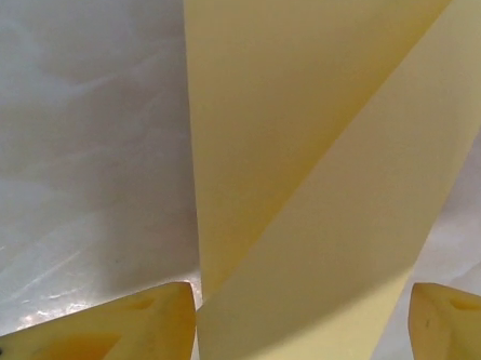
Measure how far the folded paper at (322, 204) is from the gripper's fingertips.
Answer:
2.5 cm
